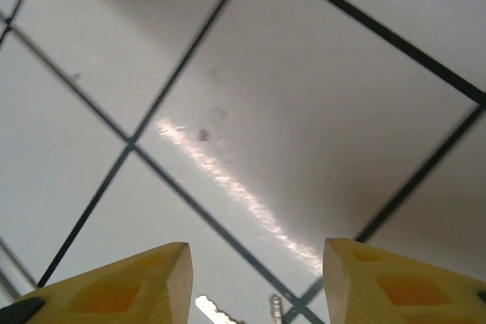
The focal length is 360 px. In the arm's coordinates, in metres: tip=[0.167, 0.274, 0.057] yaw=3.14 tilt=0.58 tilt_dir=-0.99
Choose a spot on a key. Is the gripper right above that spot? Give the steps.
Key: at (218, 319)
Going straight down, the gripper lands at: (298, 216)
Offset right in the image ≈ -0.036 m
Offset up in the image ≈ -0.048 m
Image right, in the arm's axes = (cos(yaw), sin(yaw)) = (cos(3.14), sin(3.14)) = (-1.000, 0.002)
Image up, in the arm's axes = (-sin(yaw), cos(yaw)) = (-0.002, -1.000)
Move = offset right × image right + offset up × image up = -0.036 × (-1.000, 0.002) + (-0.048) × (-0.002, -1.000) = (0.036, 0.048) m
New position = tip + move = (0.167, 0.274) + (0.036, 0.048) = (0.203, 0.322) m
Distance to move = √(0.036² + 0.048²) = 0.060 m
Lined up (within 0.02 m)? 0.060 ≥ 0.02, so no
